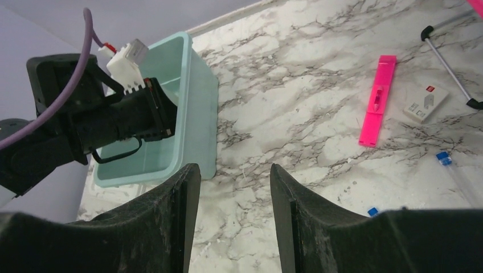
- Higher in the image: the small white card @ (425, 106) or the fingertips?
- the small white card @ (425, 106)
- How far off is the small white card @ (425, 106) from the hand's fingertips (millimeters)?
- 350 millimeters
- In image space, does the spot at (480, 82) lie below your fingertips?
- no
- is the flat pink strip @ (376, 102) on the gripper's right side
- yes
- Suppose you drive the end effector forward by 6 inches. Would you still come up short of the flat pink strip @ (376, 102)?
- yes
